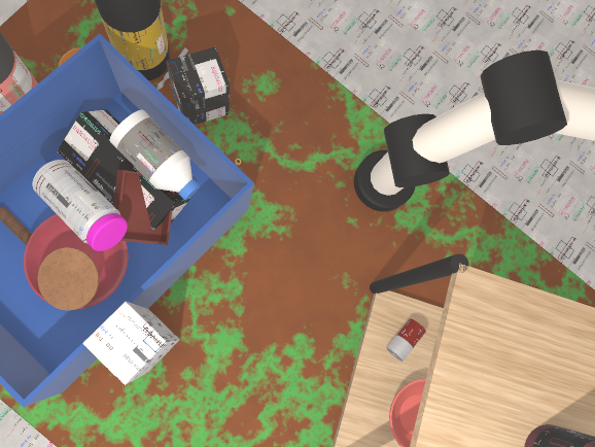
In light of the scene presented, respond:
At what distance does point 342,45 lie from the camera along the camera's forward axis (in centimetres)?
169.8

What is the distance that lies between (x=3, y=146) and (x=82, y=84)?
143mm

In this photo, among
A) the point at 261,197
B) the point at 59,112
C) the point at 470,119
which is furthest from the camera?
the point at 261,197

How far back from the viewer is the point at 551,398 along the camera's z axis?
1.913ft

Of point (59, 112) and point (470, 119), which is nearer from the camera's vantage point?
point (470, 119)

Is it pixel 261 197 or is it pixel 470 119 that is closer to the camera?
pixel 470 119

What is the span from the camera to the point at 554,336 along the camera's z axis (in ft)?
1.958

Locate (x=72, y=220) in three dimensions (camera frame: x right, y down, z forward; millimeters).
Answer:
(-298, -3, 725)

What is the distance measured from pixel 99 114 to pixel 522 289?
642mm

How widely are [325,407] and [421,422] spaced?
33.5 cm

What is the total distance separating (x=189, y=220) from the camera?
89.7 centimetres

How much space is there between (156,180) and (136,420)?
1.213 ft

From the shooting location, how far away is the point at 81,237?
725 mm

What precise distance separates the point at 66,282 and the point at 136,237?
0.118 m

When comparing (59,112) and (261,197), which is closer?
(59,112)

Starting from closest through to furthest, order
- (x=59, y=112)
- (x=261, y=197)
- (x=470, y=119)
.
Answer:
(x=470, y=119) < (x=59, y=112) < (x=261, y=197)

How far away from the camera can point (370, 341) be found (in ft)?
2.909

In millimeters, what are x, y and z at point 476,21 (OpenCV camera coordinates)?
(570, -646, 1780)

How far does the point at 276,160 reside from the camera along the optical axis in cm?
94.0

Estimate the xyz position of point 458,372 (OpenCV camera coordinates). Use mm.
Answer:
(168, 155, 575)

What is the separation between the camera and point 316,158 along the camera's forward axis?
951 millimetres

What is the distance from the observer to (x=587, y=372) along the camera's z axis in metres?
0.594

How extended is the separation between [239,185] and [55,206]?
253 millimetres
